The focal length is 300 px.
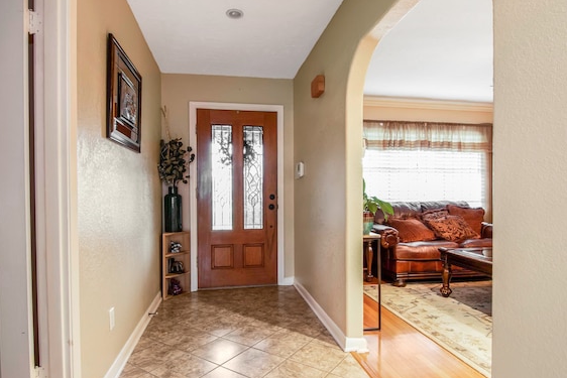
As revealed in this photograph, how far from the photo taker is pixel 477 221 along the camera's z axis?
14.8 ft

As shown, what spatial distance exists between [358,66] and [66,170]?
1830mm

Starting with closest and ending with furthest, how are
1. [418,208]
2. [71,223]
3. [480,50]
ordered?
1. [71,223]
2. [480,50]
3. [418,208]

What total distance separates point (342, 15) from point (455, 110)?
12.4 feet

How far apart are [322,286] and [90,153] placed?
6.82 ft

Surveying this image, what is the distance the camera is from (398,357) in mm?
2066

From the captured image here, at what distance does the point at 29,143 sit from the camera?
127 cm

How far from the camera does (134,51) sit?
2.42m

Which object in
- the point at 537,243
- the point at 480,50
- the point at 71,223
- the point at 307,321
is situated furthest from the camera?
the point at 480,50

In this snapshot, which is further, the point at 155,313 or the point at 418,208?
the point at 418,208

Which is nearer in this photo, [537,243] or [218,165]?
[537,243]

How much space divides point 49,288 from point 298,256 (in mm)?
2679

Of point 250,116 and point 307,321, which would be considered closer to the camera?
point 307,321

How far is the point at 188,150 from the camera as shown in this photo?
351 cm

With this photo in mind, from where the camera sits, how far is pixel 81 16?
4.76 ft

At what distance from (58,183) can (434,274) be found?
13.1ft

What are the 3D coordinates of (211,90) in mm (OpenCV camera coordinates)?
(-872, -1188, 3668)

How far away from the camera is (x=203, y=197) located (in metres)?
3.64

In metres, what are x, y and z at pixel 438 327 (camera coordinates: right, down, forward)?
(1.30, 1.16, 2.54)

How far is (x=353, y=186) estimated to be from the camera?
2.17 metres

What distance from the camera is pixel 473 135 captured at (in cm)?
516

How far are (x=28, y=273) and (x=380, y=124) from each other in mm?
4707

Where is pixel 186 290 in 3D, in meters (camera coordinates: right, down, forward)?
(-1.15, 1.21, 3.53)
